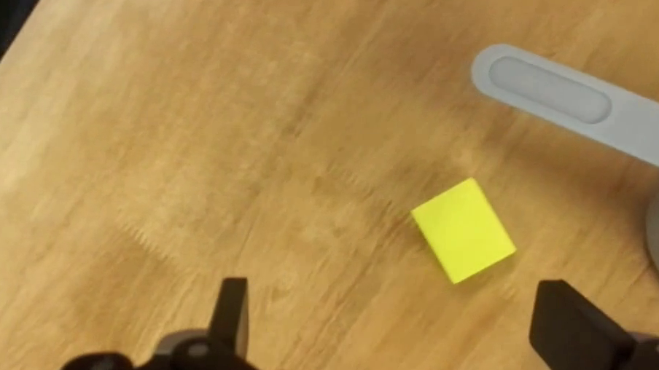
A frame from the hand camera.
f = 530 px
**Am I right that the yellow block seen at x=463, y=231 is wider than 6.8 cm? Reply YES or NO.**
NO

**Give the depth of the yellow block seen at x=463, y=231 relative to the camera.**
0.212 m

